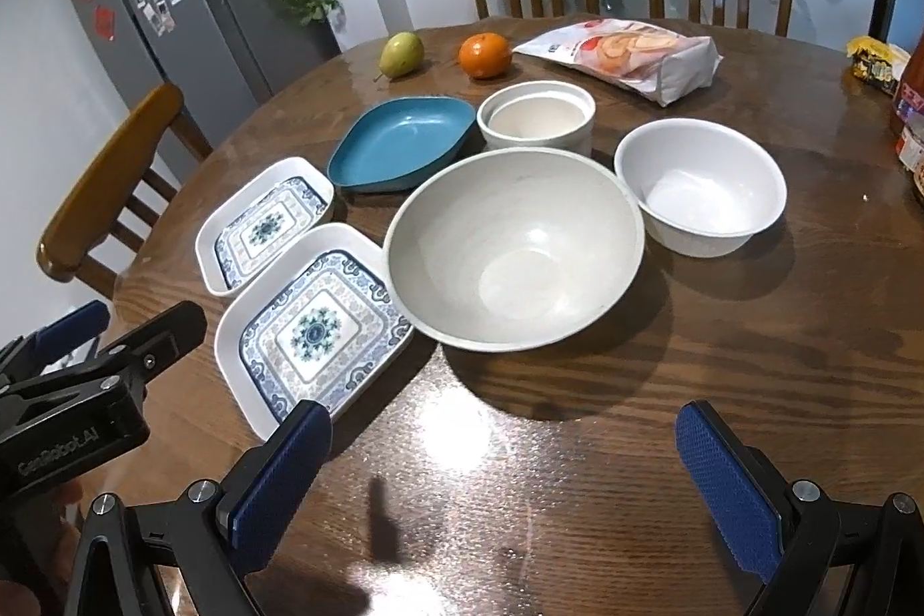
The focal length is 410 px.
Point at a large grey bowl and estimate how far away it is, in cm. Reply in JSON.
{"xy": [515, 248], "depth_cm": 27.1}
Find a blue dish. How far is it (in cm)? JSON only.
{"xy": [400, 143], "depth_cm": 38.2}
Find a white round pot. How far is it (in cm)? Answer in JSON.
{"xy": [537, 118], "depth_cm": 31.1}
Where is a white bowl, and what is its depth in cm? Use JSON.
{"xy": [700, 187], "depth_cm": 28.2}
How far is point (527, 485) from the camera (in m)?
0.195
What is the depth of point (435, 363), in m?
0.246
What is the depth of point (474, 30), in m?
0.567
